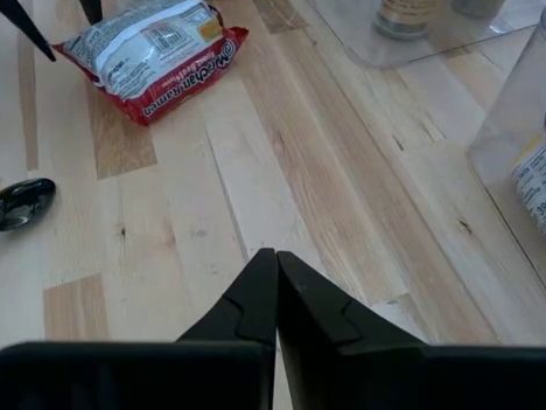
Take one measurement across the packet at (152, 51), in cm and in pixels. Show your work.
Real span ≈ 11.6 cm
Edges: (98, 87), (215, 11)
Apparent span = sqrt((215 - 98)^2 + (87 - 11)^2) = 140 px
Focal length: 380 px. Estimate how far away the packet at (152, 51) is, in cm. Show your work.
Distance = focal length * real span / apparent span = 380 * 11.6 / 140 = 31.5 cm
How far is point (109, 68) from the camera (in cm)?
28.7
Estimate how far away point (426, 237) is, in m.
0.251
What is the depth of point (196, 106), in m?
0.318
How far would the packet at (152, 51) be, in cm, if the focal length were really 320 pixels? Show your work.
Distance = focal length * real span / apparent span = 320 * 11.6 / 140 = 26.5 cm
